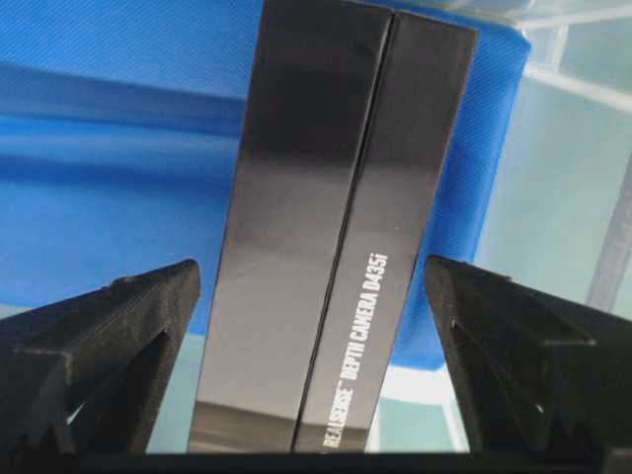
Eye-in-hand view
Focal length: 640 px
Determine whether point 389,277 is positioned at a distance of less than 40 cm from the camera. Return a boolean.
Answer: true
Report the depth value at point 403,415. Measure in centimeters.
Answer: 30.9 cm
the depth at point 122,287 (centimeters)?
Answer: 12.6 cm
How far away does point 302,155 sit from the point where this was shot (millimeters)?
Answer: 163 mm
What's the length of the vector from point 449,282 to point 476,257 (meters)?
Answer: 0.161 m
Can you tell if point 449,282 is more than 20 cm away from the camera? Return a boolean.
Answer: false
